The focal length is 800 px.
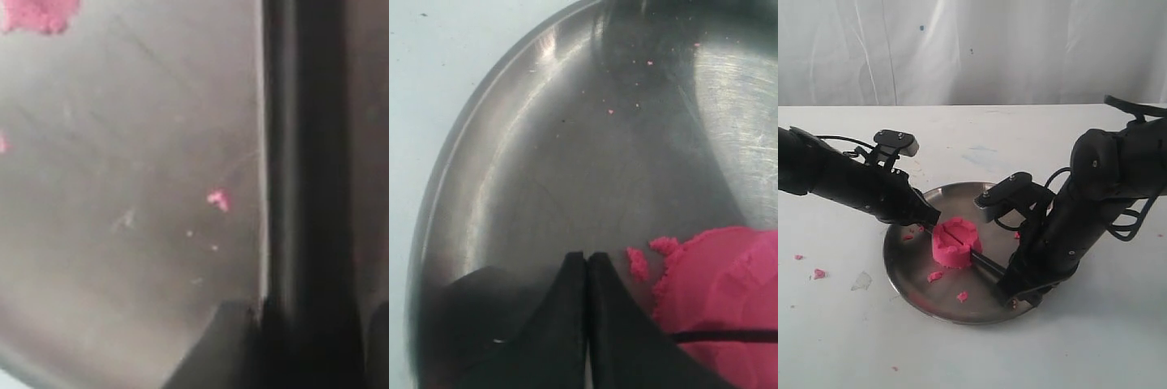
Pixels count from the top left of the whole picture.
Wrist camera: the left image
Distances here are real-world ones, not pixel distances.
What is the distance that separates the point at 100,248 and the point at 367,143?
4.5 cm

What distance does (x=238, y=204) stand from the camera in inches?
4.86

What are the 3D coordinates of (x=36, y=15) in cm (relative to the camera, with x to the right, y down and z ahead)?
(-2.4, -2.7, 12.8)

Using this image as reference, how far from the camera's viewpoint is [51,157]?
0.429ft

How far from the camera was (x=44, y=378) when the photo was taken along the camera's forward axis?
0.435 ft

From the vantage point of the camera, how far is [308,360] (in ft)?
0.322

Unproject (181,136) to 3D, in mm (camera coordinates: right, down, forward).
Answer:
(-2, -9, 125)

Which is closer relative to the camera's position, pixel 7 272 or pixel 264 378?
pixel 264 378

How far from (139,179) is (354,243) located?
0.035m

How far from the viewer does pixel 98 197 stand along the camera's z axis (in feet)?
0.425

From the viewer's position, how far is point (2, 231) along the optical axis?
0.438ft

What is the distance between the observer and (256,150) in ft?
0.398

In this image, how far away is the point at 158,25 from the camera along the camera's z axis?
0.404 feet

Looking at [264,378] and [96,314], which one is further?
[96,314]

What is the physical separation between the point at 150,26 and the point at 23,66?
2.1 cm

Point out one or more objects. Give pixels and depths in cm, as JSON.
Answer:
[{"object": "slim black knife", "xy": [308, 85], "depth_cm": 11.5}]

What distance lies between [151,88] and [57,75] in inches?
0.59
